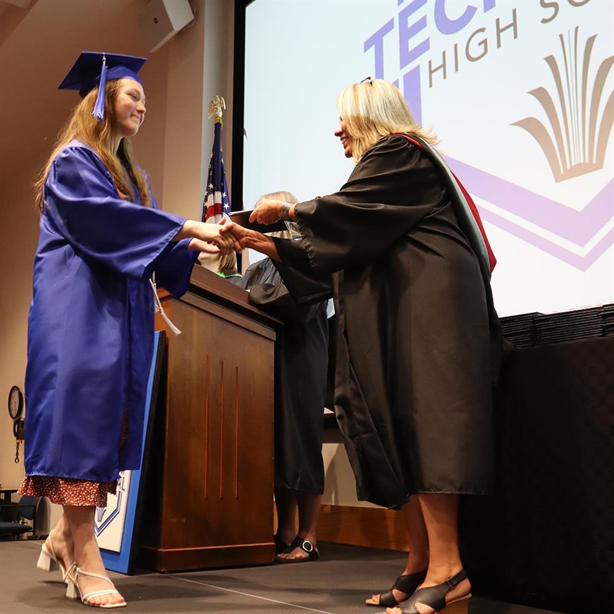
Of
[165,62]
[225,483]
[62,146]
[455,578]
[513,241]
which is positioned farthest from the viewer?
[165,62]

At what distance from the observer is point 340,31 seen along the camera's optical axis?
435 centimetres

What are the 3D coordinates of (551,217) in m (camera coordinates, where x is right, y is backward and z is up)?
(1.02, -2.94, 0.38)

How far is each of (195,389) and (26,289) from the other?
657cm

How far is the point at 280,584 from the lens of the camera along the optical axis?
2227 mm

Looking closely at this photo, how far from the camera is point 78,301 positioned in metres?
1.91

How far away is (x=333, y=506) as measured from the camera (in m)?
3.78

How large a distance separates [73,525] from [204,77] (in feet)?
14.1

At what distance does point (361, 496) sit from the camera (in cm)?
179

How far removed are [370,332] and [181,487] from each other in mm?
983

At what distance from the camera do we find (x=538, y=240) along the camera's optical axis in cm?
300

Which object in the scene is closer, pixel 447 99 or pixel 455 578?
pixel 455 578

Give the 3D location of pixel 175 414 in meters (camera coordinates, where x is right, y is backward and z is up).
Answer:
(-0.47, -2.49, -0.38)

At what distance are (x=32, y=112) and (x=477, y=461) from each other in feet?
24.0

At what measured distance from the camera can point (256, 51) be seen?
526cm

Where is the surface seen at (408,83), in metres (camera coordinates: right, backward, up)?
(0.54, -3.73, 1.19)

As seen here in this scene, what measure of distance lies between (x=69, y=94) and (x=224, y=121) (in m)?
2.77

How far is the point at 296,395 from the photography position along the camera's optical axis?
3.10 metres

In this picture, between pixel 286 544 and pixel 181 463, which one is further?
pixel 286 544

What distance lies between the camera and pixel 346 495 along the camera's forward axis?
3.74m

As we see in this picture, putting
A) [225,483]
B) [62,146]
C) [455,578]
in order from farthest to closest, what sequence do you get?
[225,483], [62,146], [455,578]

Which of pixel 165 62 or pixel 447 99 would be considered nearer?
pixel 447 99

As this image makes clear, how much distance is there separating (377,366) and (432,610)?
0.61m
